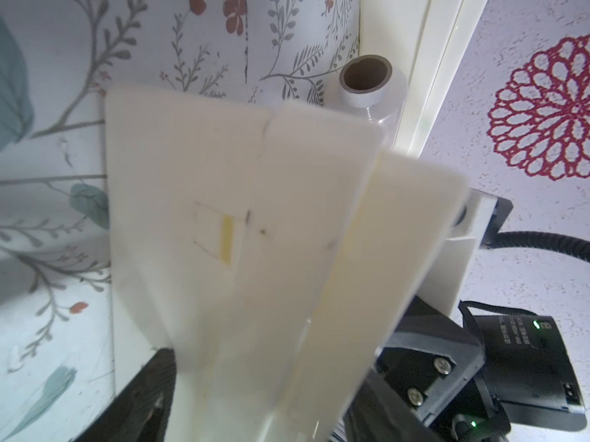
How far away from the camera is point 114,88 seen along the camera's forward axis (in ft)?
0.239

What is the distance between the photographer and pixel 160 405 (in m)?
0.071

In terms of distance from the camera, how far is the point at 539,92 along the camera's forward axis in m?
0.494

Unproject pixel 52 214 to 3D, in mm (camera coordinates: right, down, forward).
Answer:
(-80, -2, 71)

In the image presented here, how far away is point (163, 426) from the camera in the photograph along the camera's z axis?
7.4cm

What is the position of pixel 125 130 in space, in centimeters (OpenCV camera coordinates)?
(-5.5, -2.8, 7.4)

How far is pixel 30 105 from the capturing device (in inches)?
2.29

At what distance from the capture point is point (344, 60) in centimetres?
24.0

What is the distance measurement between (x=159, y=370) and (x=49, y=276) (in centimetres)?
5.1

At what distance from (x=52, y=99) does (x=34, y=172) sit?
0.021 meters

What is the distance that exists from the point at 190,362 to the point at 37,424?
0.248 ft

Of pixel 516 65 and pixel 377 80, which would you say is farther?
pixel 516 65

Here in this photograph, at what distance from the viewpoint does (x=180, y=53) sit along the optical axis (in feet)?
0.303

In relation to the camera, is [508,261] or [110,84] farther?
[508,261]

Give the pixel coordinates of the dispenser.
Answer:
[231, 229]

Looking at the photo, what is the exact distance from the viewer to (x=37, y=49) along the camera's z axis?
5.6cm

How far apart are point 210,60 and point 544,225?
2.119ft

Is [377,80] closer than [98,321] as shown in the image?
No
